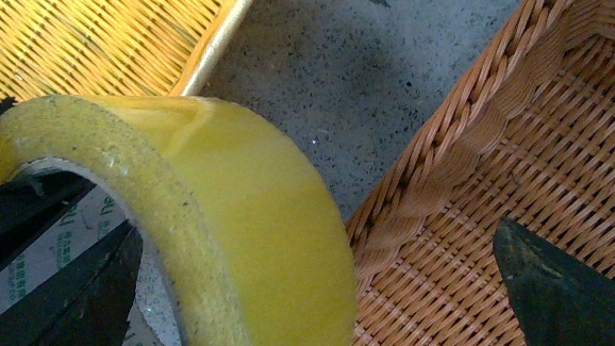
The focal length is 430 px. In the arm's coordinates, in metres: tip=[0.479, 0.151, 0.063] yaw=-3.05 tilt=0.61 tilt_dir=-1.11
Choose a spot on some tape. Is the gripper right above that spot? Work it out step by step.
Tape: at (244, 203)
Spot straight below the gripper: (308, 228)
Error right in the image ≈ -0.011 m
Error up in the image ≈ 0.007 m
Image right, in the arm's axes = (cos(yaw), sin(yaw)) = (cos(-3.05), sin(-3.05)) = (-0.996, -0.091)
Image up, in the arm's axes = (-sin(yaw), cos(yaw)) = (0.091, -0.996)
Move = error right × image right + error up × image up = -0.011 × (-0.996, -0.091) + 0.007 × (0.091, -0.996) = (0.012, -0.006) m
Target = tip + move = (0.479, 0.151) + (0.012, -0.006) = (0.491, 0.145) m
Length of the move = √(0.012² + (-0.006)²) = 0.013 m
Lined up (within 0.02 m)? 0.013 < 0.02, so yes
